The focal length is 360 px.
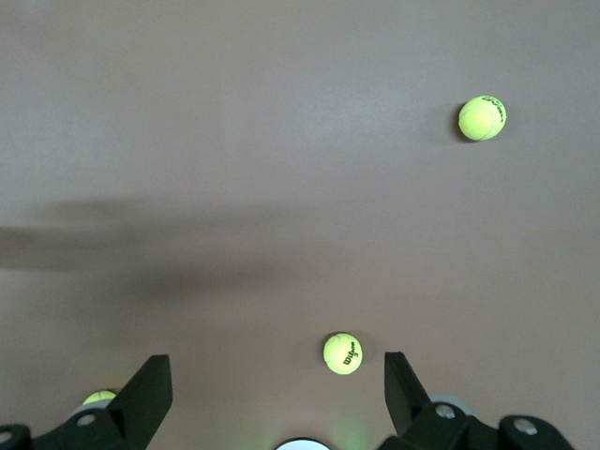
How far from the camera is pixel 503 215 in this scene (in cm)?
62.6

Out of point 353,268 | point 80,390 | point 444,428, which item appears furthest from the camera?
point 80,390

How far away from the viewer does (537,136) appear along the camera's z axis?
60.0 centimetres

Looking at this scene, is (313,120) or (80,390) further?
(80,390)

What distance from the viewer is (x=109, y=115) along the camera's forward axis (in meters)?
0.599

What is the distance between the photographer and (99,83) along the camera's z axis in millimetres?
589

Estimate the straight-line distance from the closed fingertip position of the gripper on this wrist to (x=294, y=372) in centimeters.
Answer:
56.8

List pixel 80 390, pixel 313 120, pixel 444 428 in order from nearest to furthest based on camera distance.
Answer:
pixel 444 428 → pixel 313 120 → pixel 80 390

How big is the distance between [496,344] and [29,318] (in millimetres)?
874

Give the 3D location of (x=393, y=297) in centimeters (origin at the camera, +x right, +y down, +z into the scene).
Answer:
(16.5, 12.9, 65.7)

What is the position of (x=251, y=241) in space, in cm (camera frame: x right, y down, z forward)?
(-8.9, 2.6, 63.9)

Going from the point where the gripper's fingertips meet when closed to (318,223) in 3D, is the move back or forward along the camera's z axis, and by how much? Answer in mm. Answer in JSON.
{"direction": "forward", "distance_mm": 468}

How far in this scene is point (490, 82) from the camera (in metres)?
0.584

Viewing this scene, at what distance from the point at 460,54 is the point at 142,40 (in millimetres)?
510

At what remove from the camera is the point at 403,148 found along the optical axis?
1.988ft

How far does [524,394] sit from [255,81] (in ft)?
2.497

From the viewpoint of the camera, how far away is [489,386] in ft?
2.266

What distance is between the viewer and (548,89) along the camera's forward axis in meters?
0.585

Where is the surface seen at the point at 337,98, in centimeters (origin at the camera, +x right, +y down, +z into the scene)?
(5.7, -20.8, 59.1)

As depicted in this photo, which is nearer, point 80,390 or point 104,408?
point 104,408

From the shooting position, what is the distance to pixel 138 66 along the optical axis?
0.583m

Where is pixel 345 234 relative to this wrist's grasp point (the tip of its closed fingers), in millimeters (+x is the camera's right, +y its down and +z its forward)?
(86, -45, 471)

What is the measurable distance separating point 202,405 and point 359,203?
1.620ft

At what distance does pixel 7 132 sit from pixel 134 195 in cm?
23.2

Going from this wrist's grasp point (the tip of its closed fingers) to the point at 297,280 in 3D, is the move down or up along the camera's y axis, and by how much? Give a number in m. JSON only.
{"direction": "down", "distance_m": 0.038}

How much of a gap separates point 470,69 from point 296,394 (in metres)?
0.653

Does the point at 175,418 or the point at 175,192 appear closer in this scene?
the point at 175,192
